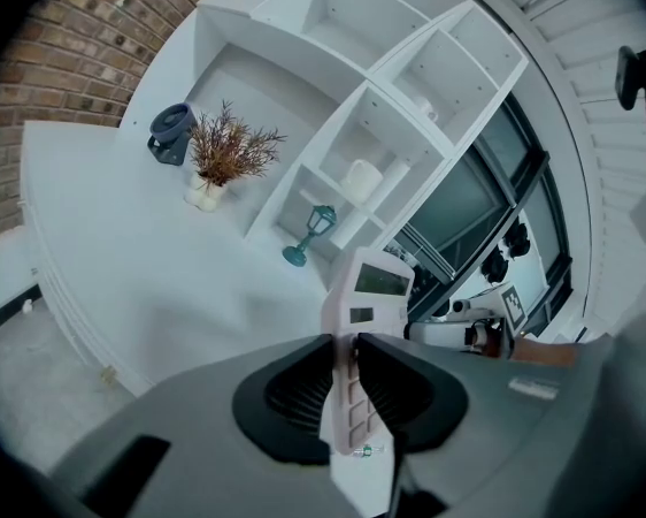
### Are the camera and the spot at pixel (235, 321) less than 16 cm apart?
no

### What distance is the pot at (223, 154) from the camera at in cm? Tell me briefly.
The camera depth at the pot at (223, 154) is 31.6 cm.

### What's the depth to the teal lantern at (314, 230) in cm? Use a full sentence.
In this image, the depth of the teal lantern at (314, 230) is roughly 45.9 cm.

